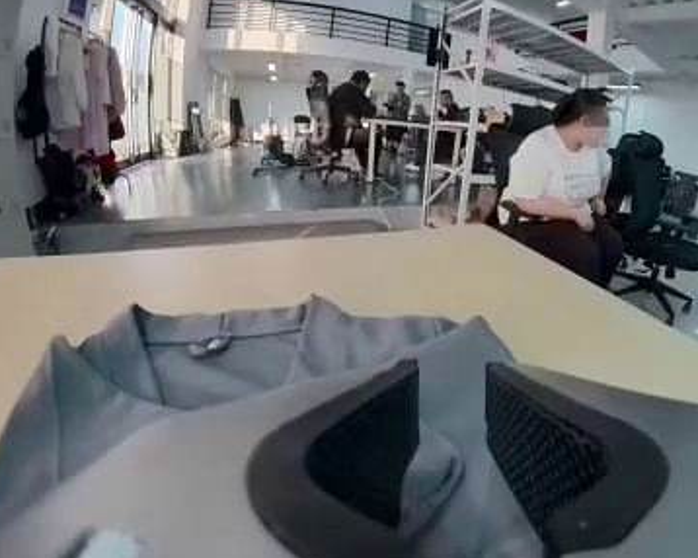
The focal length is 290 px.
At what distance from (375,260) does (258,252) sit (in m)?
0.18

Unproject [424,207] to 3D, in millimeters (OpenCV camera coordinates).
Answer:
(624, -605, 2415)

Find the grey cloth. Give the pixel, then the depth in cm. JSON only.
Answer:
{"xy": [447, 478], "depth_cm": 15.1}

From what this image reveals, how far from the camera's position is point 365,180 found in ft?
11.16

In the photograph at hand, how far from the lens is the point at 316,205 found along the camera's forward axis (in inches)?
97.29

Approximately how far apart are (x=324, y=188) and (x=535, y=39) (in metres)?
2.43

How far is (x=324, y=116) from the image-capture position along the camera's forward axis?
2865 millimetres

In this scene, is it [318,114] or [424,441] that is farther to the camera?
[318,114]

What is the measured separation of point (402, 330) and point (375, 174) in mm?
3449

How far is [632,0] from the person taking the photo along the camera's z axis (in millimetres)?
1291

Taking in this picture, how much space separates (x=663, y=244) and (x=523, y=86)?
161.2cm

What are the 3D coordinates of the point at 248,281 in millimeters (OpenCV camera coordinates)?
(-129, 6, 397)

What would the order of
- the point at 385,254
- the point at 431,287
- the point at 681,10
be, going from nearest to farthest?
the point at 431,287, the point at 385,254, the point at 681,10

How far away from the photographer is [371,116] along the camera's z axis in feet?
9.70

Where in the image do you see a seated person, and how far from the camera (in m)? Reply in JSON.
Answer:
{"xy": [566, 186], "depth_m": 0.992}

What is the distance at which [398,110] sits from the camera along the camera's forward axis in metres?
3.17

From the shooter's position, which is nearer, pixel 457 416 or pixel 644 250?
pixel 457 416

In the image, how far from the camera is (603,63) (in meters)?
1.51

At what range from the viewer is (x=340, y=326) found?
29.4 cm
